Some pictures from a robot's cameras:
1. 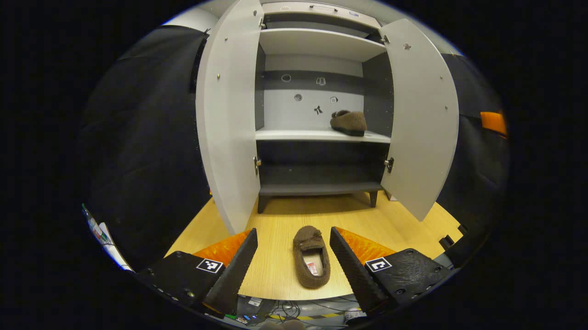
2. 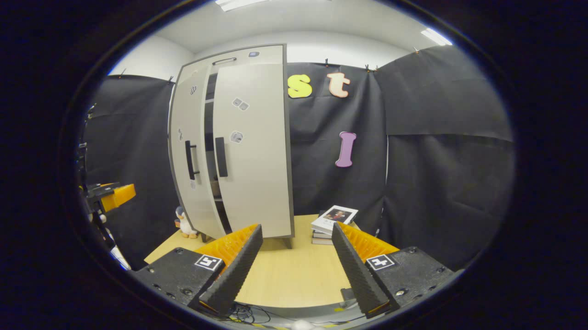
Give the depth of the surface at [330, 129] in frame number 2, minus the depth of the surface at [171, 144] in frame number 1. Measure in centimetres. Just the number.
40.3

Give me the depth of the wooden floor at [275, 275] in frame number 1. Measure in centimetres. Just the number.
26.7

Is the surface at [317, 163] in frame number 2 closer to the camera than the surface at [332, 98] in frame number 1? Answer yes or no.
No.

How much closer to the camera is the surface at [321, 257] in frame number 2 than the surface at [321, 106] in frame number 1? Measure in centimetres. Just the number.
10.7

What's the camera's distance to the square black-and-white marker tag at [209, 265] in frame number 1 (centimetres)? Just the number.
6.1

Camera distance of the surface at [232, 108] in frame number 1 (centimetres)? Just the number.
23.1

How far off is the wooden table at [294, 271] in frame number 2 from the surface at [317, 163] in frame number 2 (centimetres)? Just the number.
79.9

